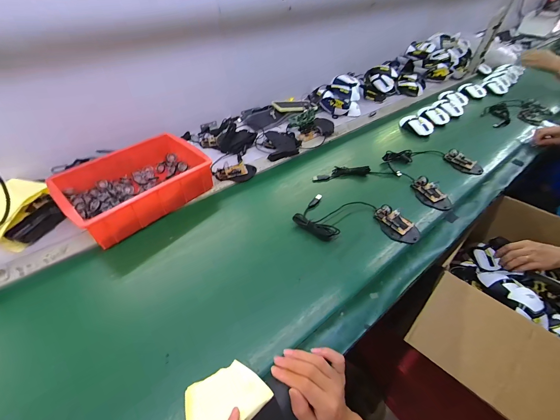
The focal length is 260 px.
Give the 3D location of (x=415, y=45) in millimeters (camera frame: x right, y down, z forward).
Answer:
(696, -847, 1345)

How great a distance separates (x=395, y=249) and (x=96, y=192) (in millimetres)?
671

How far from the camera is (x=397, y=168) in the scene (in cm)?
76.5

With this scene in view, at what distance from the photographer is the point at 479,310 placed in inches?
20.62

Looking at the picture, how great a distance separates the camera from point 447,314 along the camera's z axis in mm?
536

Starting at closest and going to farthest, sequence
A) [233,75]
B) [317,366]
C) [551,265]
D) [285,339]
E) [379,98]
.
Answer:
[317,366] → [285,339] → [551,265] → [233,75] → [379,98]

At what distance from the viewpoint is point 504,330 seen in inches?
19.67

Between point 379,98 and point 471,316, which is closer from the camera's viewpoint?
point 471,316

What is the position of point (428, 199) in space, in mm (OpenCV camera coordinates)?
(374, -25, 658)

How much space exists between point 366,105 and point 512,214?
0.621 m

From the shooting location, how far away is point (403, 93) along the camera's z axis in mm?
1144

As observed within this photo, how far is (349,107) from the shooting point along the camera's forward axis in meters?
0.974

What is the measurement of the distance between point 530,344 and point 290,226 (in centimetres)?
49.6

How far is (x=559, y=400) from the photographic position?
0.443m

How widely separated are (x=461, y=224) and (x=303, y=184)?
376mm

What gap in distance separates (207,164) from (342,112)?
0.587 metres

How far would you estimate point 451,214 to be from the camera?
2.042 feet

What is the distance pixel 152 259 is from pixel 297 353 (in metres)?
0.346

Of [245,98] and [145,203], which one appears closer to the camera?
[145,203]

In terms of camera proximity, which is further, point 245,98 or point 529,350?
point 245,98

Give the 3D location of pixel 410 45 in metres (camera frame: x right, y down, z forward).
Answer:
(0.660, -0.836, 1.328)

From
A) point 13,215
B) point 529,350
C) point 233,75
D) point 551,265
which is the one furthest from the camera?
point 233,75

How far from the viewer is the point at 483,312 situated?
0.520 meters
